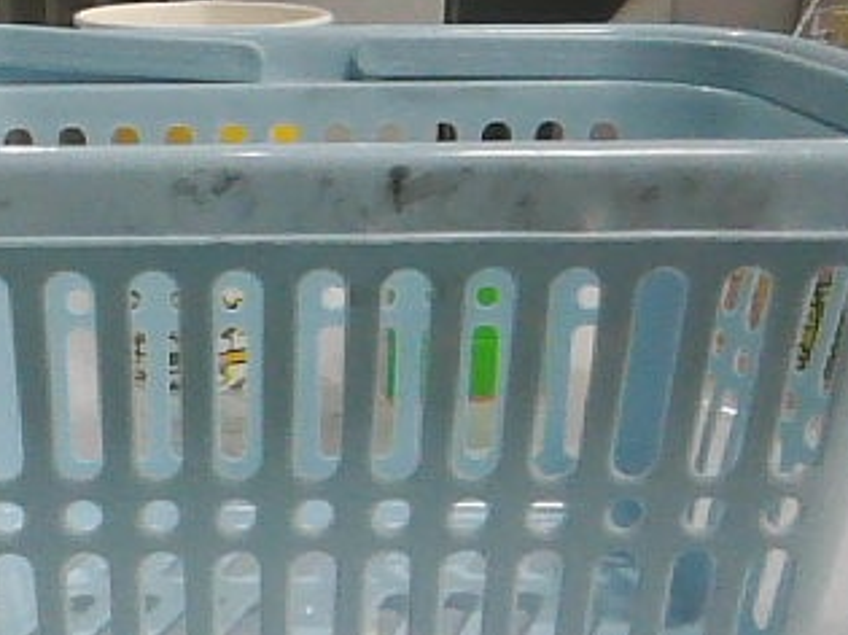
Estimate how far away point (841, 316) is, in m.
0.306
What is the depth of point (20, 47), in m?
0.470
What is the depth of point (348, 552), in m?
0.330
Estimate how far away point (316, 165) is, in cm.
26.8
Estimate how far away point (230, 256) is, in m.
0.295
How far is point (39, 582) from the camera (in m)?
0.334
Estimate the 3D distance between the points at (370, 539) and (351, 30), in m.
0.229
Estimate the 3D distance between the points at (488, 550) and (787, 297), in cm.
9.0
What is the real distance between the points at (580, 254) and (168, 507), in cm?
11.3
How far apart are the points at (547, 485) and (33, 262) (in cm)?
13.3
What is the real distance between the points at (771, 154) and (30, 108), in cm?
28.1
